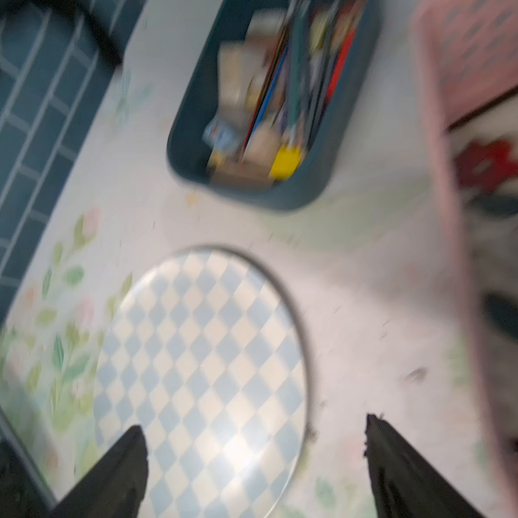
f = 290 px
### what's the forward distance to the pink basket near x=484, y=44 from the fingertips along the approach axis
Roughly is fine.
I'd say 20 cm.

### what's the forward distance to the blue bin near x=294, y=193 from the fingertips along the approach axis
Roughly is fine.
I'd say 19 cm.

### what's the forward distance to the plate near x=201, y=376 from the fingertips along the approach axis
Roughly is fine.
I'd say 15 cm.

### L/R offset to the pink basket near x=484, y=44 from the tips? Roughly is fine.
Maybe 17 cm right.

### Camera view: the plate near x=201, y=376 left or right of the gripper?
Left, as far as I can tell.

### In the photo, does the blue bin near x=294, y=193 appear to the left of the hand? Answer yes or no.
No.

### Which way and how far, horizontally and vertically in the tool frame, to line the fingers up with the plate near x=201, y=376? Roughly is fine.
To line the gripper up with the plate near x=201, y=376 in its own frame, it should move 5 cm left and 13 cm down.

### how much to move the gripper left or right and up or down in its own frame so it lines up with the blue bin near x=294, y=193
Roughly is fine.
It's 4 cm right and 3 cm up in the gripper's frame.

